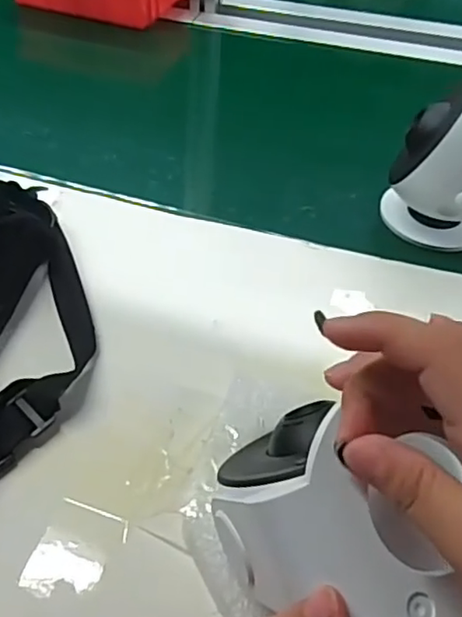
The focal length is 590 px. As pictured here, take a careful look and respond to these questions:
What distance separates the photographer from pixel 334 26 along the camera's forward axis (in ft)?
2.792

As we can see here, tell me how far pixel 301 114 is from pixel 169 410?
2.430ft

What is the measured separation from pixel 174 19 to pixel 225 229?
44.2 cm

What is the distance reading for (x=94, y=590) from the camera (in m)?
0.324

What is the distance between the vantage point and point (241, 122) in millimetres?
995

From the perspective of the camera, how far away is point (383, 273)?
48.2cm

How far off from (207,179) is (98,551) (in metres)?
0.806

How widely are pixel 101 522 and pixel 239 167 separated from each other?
2.624 feet

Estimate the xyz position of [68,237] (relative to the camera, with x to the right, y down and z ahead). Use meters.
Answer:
(-0.135, -0.059, 0.477)

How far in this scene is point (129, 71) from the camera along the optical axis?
953 mm

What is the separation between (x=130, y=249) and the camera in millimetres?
486

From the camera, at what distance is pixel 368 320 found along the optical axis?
206mm

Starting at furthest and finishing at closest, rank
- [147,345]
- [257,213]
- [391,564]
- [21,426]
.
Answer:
[257,213] → [147,345] → [21,426] → [391,564]

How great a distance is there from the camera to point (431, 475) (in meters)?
0.203

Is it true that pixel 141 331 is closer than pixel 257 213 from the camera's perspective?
Yes

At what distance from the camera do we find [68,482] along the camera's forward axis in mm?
358

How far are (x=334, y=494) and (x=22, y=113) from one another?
160.4cm

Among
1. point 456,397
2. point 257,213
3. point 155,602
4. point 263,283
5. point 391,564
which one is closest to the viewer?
point 456,397

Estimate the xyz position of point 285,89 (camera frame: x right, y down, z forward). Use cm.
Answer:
(9.1, -36.7, 96.1)

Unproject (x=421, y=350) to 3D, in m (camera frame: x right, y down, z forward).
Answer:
(0.062, 0.013, 0.199)

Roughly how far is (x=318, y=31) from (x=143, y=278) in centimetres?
57.7

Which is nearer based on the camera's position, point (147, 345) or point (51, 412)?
point (51, 412)

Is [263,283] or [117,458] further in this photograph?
[263,283]
